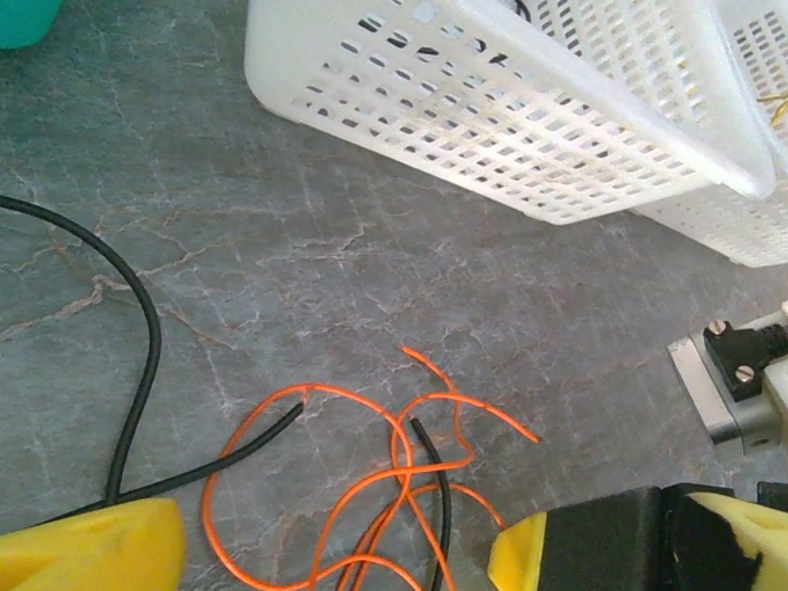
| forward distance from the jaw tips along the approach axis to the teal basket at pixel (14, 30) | 10.5 centimetres |
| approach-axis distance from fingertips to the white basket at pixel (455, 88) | 13.8 centimetres |
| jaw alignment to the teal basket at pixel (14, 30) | 12.1 centimetres to the left, 8.2 centimetres up |
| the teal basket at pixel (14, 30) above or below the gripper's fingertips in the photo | above |
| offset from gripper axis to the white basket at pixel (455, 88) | 0.9 centimetres to the right, 6.6 centimetres up |
